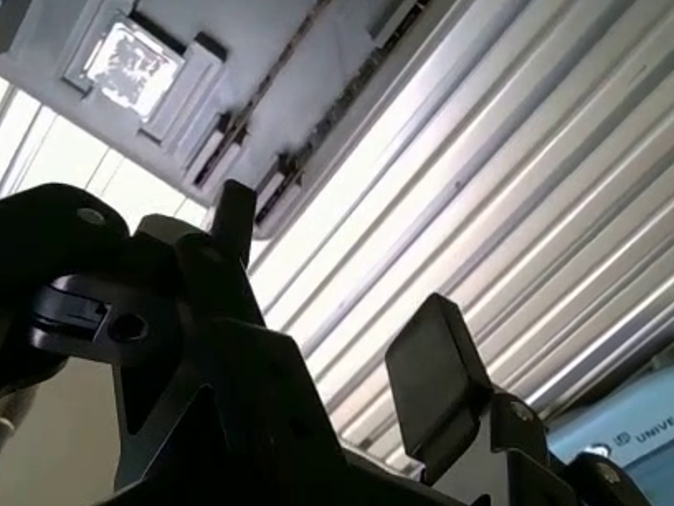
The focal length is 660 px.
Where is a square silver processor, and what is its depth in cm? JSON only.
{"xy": [131, 65], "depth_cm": 30.6}
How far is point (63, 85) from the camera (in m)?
0.31
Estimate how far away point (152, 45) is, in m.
0.30
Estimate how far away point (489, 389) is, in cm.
12.3
